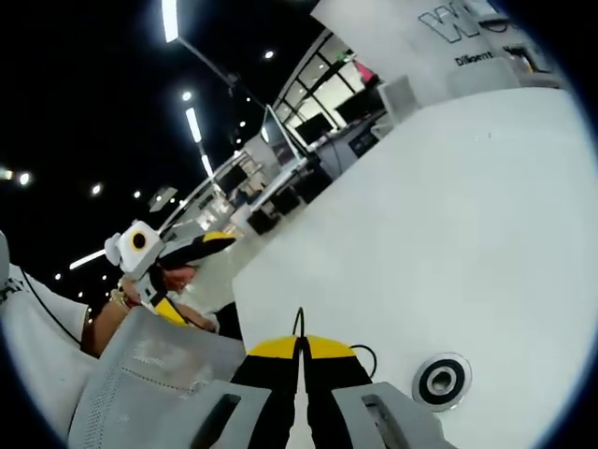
Q: What is the range offset of the surface at column 219, row 222 behind the surface at column 170, row 137? (Unit: cm)
A: Approximately 253.3 centimetres.
Q: In this picture, how far from the camera is the surface at column 257, row 331? (Unit: cm)
A: Close to 27.8 centimetres.
Q: Farther one, the surface at column 133, row 237 or the surface at column 342, row 353?
A: Probably the surface at column 133, row 237.
Q: I'd like to know which is nearer the camera: the surface at column 155, row 250 or the surface at column 435, row 95.
A: Closer: the surface at column 155, row 250
